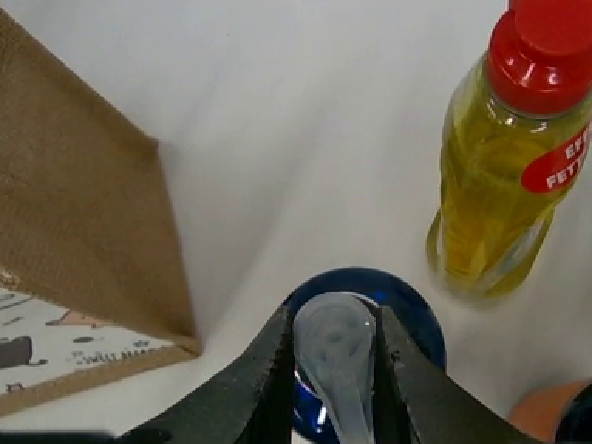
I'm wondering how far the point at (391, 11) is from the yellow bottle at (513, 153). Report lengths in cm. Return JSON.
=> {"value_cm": 24.3}
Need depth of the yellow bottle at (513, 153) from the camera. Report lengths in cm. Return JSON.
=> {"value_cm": 17.5}
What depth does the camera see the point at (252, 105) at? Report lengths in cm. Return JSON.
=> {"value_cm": 38.9}
